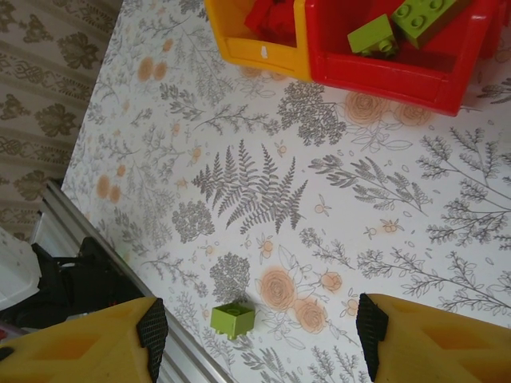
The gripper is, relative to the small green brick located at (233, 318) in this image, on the right.
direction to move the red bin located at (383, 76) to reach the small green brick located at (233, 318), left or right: left
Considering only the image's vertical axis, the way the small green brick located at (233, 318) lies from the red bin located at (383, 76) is down.
